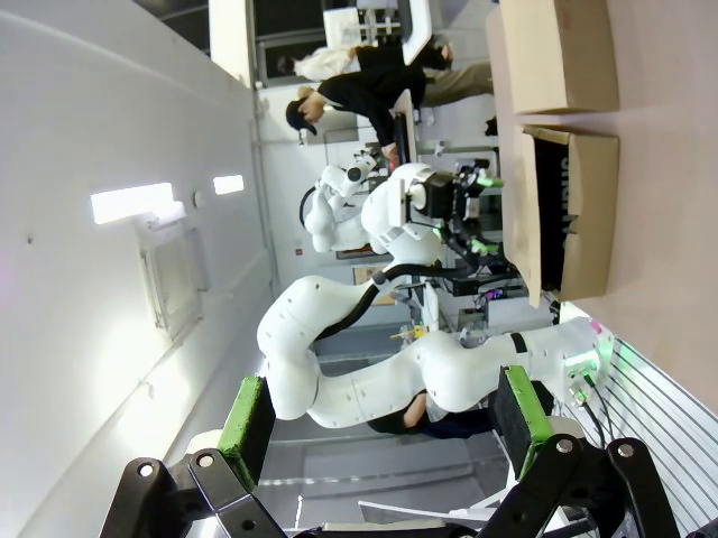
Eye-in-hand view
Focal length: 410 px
Where along the depth axis is pixel (370, 466), counting from the camera? No need to be exact.
approx. 3.9 m
How far away does pixel (63, 341) sit from the point where this was shot? No need to be exact.
approx. 1.6 m
Pixel (245, 198) from pixel (63, 341), distance? No need to be exact.
approx. 3.7 m
Measure how much further back pixel (183, 239) is relative to pixel (45, 119). No need to be exact.
approx. 1.6 m
